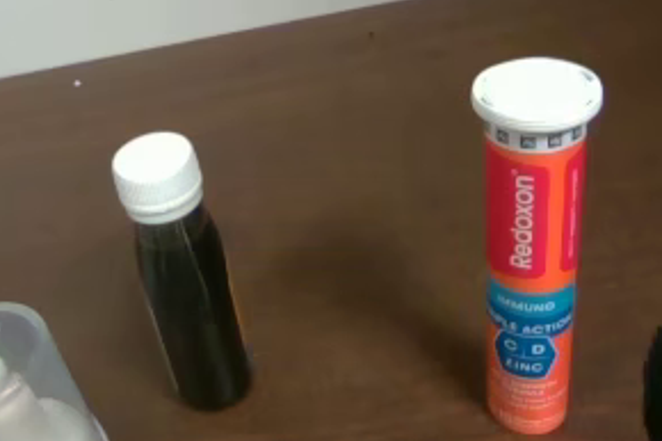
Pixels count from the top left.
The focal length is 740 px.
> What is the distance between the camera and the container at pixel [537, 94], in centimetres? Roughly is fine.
20 centimetres
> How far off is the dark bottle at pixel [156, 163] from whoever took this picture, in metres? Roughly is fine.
0.26 metres
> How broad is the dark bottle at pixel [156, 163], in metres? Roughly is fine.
0.03 metres
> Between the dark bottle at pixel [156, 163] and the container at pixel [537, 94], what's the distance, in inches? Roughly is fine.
5 inches
